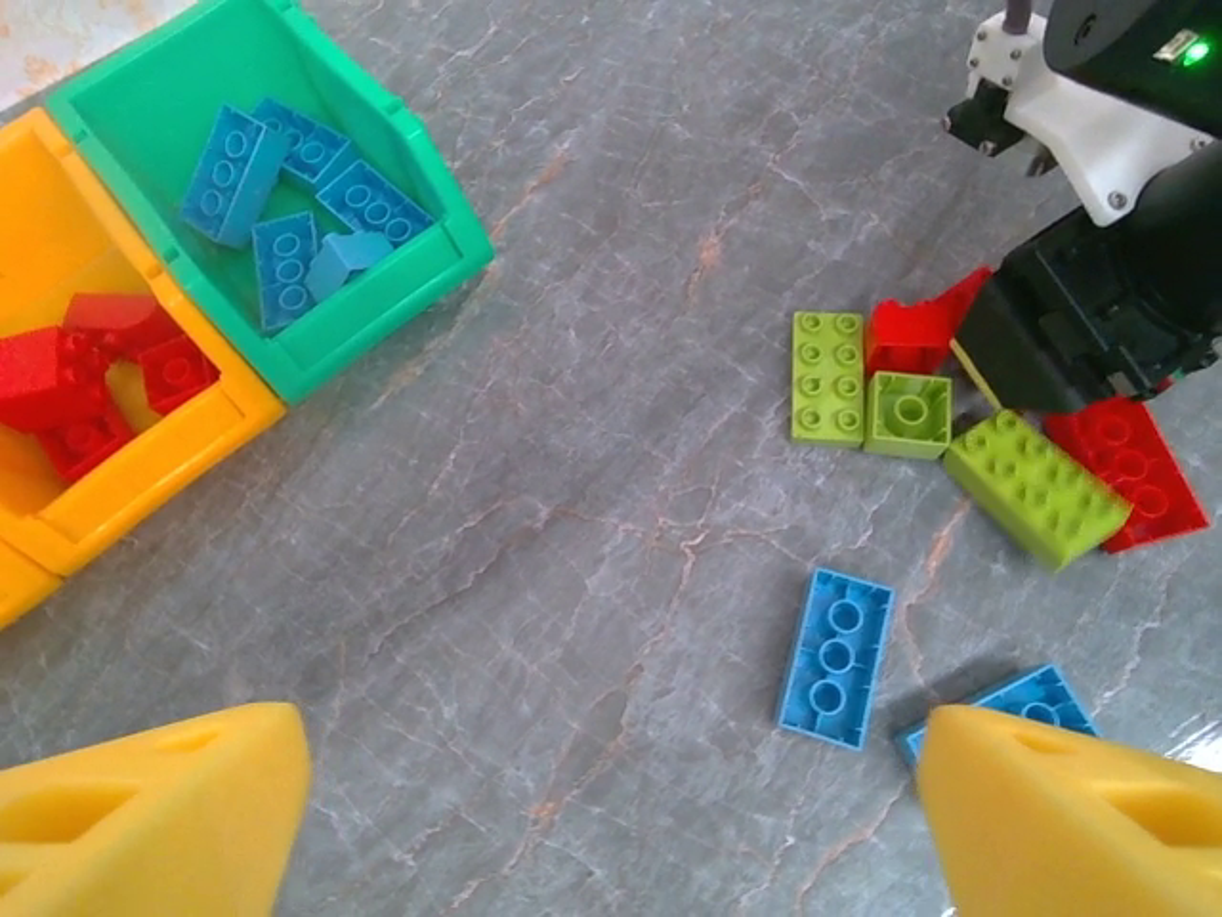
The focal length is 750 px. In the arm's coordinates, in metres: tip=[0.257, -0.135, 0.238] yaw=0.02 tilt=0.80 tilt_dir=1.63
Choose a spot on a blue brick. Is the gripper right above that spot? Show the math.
Blue brick: at (1037, 696)
Spot straight below the gripper: (645, 737)
Offset right in the picture ≈ 0.150 m
Offset up in the picture ≈ 0.013 m
Picture right, in the arm's axes = (cos(yaw), sin(yaw)) = (cos(0.02), sin(0.02)) = (1.000, 0.020)
Picture up, in the arm's axes = (-sin(yaw), cos(yaw)) = (-0.020, 1.000)
Move = offset right × picture right + offset up × picture up = 0.150 × (1.000, 0.020) + 0.013 × (-0.020, 1.000) = (0.150, 0.016) m
Target = tip + move = (0.257, -0.135) + (0.150, 0.016) = (0.407, -0.119) m
Distance to move = √(0.150² + 0.016²) = 0.151 m
Lined up (within 0.02 m)? 0.151 ≥ 0.02, so no
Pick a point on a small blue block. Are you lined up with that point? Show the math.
Small blue block: at (846, 619)
Spot straight below the gripper: (645, 737)
Offset right in the picture ≈ 0.082 m
Offset up in the picture ≈ 0.043 m
Picture right, in the arm's axes = (cos(yaw), sin(yaw)) = (cos(0.02), sin(0.02)) = (1.000, 0.020)
Picture up, in the arm's axes = (-sin(yaw), cos(yaw)) = (-0.020, 1.000)
Move = offset right × picture right + offset up × picture up = 0.082 × (1.000, 0.020) + 0.043 × (-0.020, 1.000) = (0.081, 0.045) m
Target = tip + move = (0.257, -0.135) + (0.081, 0.045) = (0.338, -0.090) m
Distance to move = √(0.081² + 0.045²) = 0.093 m
Lined up (within 0.02 m)? 0.093 ≥ 0.02, so no
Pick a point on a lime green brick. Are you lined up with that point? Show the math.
Lime green brick: at (1054, 507)
Spot straight below the gripper: (645, 737)
Offset right in the picture ≈ 0.171 m
Offset up in the picture ≈ 0.087 m
Picture right, in the arm's axes = (cos(yaw), sin(yaw)) = (cos(0.02), sin(0.02)) = (1.000, 0.020)
Picture up, in the arm's axes = (-sin(yaw), cos(yaw)) = (-0.020, 1.000)
Move = offset right × picture right + offset up × picture up = 0.171 × (1.000, 0.020) + 0.087 × (-0.020, 1.000) = (0.169, 0.090) m
Target = tip + move = (0.257, -0.135) + (0.169, 0.090) = (0.426, -0.045) m
Distance to move = √(0.169² + 0.090²) = 0.191 m
Lined up (within 0.02 m)? 0.191 ≥ 0.02, so no
